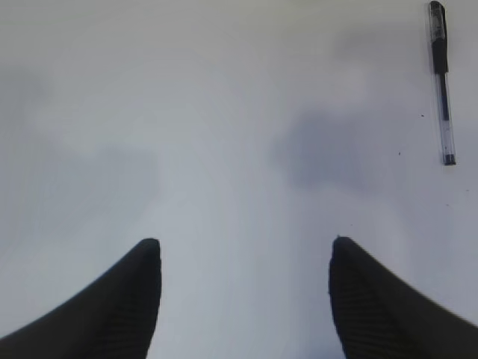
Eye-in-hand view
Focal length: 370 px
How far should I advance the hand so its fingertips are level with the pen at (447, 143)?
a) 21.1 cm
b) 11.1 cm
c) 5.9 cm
a
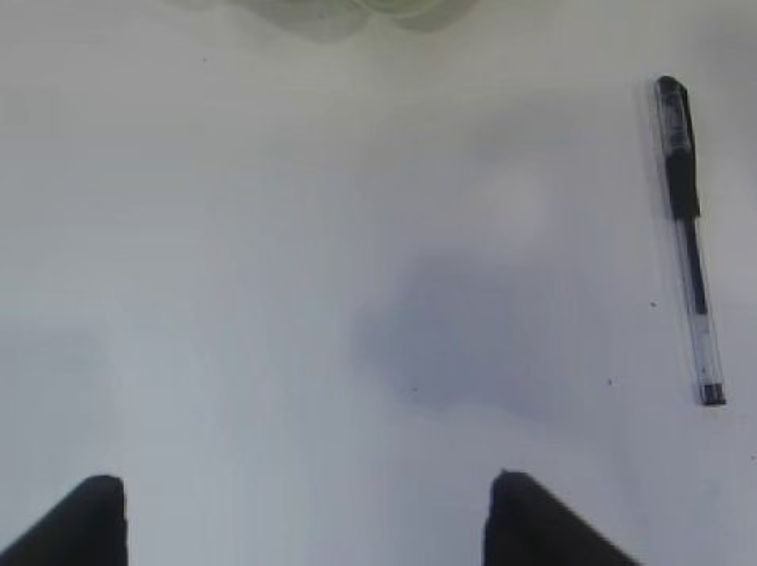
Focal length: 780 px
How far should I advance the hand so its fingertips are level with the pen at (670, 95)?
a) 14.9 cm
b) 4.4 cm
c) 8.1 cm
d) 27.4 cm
d
